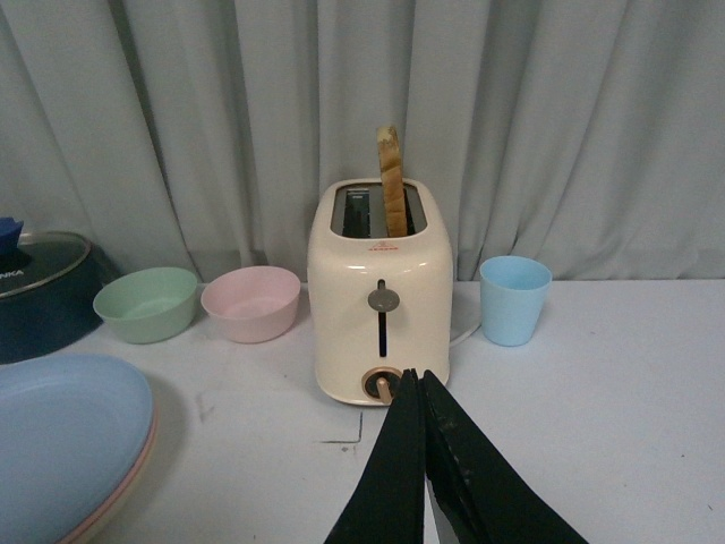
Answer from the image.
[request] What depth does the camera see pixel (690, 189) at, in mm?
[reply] 530 mm
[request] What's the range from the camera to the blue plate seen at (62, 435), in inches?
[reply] 16.0 in
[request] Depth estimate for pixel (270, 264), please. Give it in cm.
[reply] 60.6 cm
